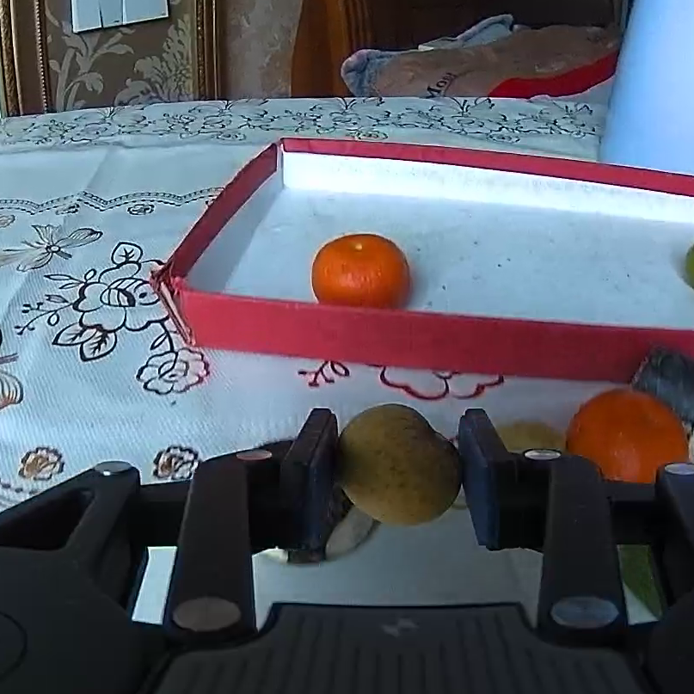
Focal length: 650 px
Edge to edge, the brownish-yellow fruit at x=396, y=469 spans 1 inch.
